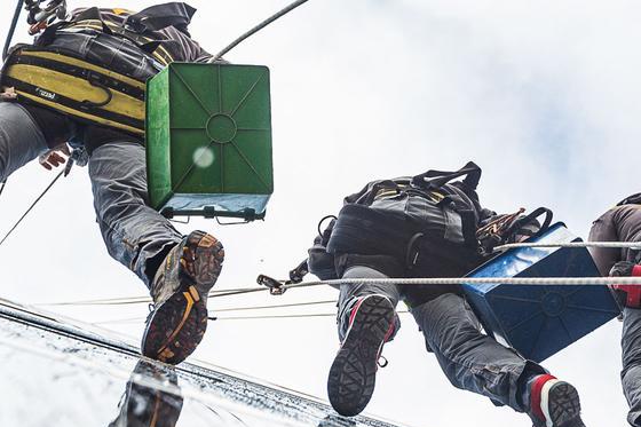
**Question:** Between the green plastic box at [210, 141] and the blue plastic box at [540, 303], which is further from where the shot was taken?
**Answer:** blue plastic box

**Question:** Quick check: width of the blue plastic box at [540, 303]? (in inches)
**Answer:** 12.8

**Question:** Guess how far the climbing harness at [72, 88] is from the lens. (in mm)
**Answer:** 3202

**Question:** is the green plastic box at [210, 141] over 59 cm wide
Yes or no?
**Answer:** no

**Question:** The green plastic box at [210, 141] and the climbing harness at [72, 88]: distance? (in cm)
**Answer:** 41.2

